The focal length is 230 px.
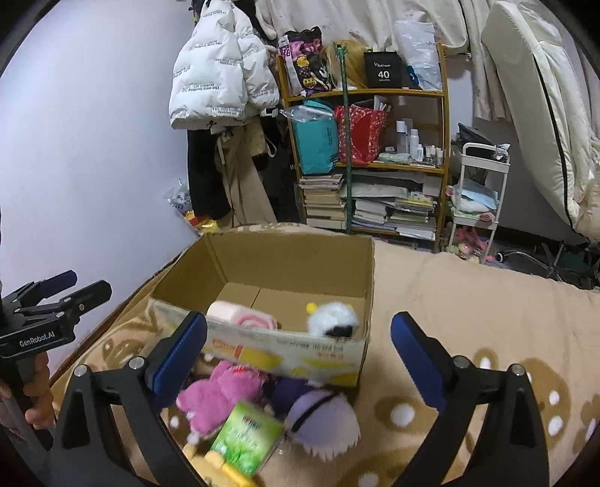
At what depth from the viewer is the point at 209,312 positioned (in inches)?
10.11

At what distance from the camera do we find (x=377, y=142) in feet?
2.852

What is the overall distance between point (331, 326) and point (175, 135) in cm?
125.4

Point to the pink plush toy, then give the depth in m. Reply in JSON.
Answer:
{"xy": [221, 393], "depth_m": 0.205}

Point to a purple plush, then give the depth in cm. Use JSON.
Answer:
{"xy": [323, 420], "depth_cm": 16.2}

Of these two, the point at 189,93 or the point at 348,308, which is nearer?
the point at 348,308

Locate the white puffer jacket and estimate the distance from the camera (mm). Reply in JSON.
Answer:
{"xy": [221, 71], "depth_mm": 611}

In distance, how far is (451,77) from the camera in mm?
689

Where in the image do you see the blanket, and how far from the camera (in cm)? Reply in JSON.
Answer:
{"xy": [469, 307], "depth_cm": 27.6}

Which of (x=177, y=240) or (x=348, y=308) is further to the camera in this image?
(x=177, y=240)

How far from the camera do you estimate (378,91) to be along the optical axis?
0.715 m

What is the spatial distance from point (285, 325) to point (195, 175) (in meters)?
0.907

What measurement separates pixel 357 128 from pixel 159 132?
38.52 inches

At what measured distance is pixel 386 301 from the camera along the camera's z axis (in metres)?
0.325

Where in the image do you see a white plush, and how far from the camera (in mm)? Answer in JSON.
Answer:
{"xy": [332, 318], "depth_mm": 255}

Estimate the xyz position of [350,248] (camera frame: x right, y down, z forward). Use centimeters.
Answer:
(6.3, 0.0, 28.3)

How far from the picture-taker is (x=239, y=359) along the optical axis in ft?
0.819

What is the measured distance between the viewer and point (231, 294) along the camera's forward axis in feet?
1.213

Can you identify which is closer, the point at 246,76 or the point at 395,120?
the point at 246,76

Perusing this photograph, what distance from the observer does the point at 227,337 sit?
21.4cm

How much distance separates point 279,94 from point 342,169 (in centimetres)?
44.5

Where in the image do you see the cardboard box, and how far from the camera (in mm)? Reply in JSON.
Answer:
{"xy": [300, 262], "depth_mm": 319}

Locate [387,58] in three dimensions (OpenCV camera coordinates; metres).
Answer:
(0.346, -0.741, 0.623)
